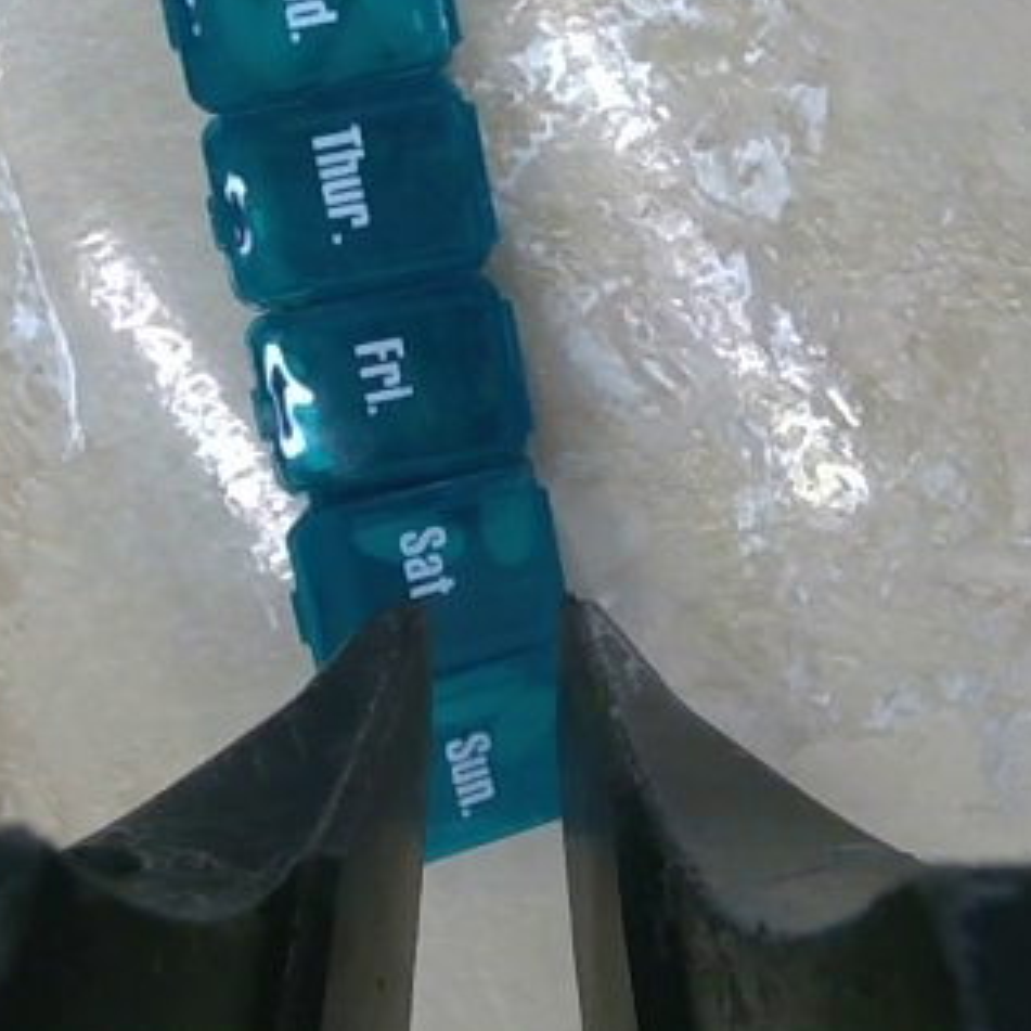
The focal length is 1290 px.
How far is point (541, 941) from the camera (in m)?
0.235
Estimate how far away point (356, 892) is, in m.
0.088
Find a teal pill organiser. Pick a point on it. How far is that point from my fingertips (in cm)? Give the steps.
Where the fingertips would meet: pixel (491, 626), depth ≈ 14.9 cm
Teal pill organiser: pixel (343, 193), depth ≈ 18.4 cm
Forward = object depth - fingertip depth = 18.4 - 14.9 = 3.5 cm
Right of the fingertips ≈ -2.2 cm
Down from the fingertips ≈ -5.8 cm
Distance = sqrt(forward^2 + right^2 + down^2) = sqrt(3.5^2 + (-2.2)^2 + (-5.8)^2) = 7.1 cm
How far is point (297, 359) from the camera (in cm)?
18.9
